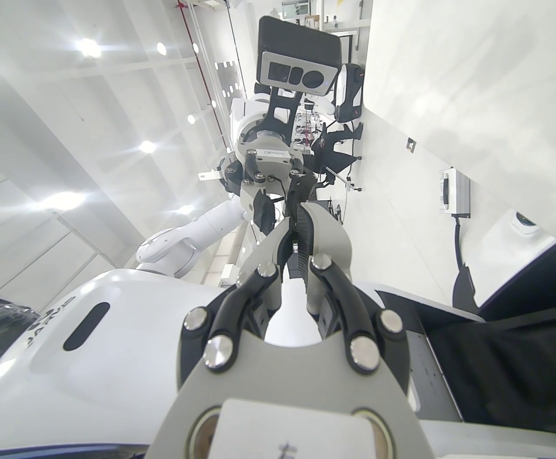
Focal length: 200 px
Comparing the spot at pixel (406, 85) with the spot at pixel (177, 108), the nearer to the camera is the spot at pixel (406, 85).
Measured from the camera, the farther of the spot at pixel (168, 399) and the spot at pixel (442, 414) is the spot at pixel (442, 414).
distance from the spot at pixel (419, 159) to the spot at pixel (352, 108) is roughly 66.0 inches
